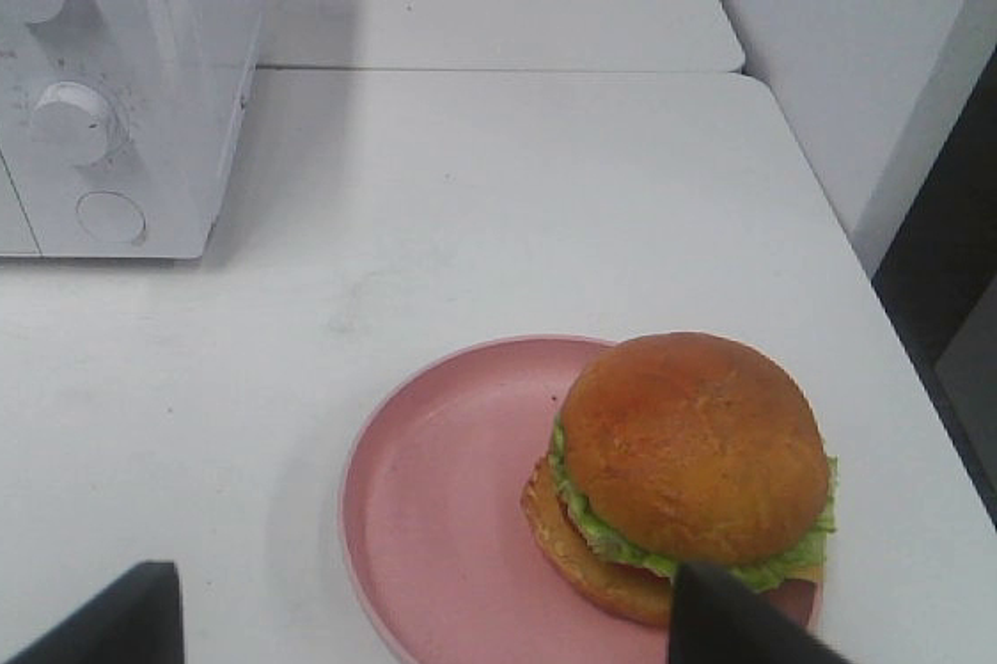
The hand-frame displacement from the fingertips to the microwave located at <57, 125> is 173 mm left, 38 mm up and 354 mm forward.
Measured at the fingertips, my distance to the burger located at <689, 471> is 214 mm.
